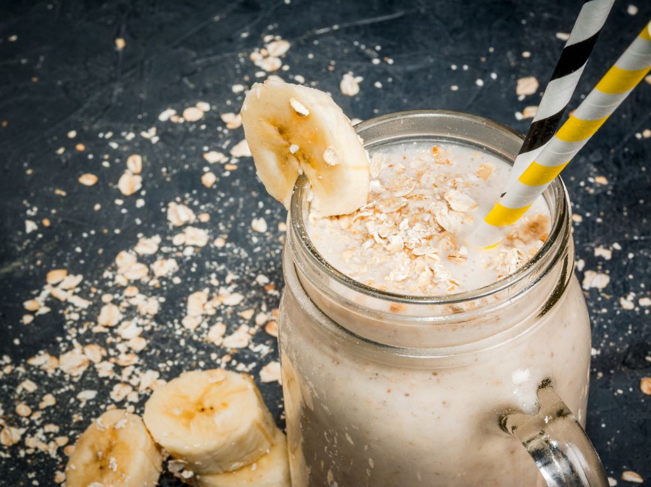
How much distance separates the camera from the jar rim in inches? Reply in plain English.
I'd estimate 11.0 in.
depth of the surface at [208, 404]
Report lengths in inches. Reply in plain English.
Approximately 15.0 in.
How far back from the lens is the surface at [379, 377] in inches? Reply in plain English.
11.9 in or so.
From the camera, how far is the surface at [400, 318] in inches? Reply in plain English.
Its depth is about 11.2 in.
I need the actual distance from the jar rim seen at [461, 297] to the banana slice seen at [305, 145], not the on-screen one. Report lengths in inches. Reply in plain English.
Roughly 2.3 in.
Range to the banana slice seen at [305, 145] in inches? Reply in plain English.
It's roughly 12.2 in from the lens.
Tell me the distance from the camera to the surface at [287, 140]. Report lengths in inches. Reply in plain English.
I'd say 12.5 in.
